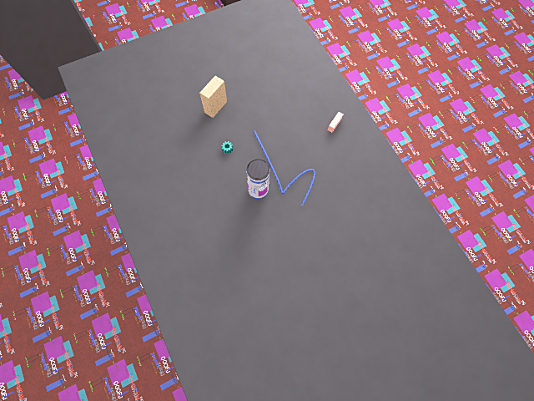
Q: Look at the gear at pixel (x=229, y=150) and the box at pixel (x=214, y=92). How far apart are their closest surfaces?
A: Around 9.2 cm
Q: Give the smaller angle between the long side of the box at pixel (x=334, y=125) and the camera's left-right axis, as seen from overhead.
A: Around 56°
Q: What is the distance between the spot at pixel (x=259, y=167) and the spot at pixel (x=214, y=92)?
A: Around 26.4 cm
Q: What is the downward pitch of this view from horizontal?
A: Around 71°
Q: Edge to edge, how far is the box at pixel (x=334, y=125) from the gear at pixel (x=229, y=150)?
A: Around 26.9 cm
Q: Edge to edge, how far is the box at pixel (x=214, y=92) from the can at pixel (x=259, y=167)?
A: Around 22.4 cm
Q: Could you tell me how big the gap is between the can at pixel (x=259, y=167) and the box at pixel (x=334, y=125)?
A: Around 23.7 cm
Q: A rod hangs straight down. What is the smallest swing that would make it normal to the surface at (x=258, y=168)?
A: Around 0°
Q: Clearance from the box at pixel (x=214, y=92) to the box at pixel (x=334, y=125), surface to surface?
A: Around 29.7 cm
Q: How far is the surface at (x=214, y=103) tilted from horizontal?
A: Around 90°
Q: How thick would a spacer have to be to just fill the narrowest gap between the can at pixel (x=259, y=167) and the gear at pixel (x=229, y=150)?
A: Around 10.4 cm
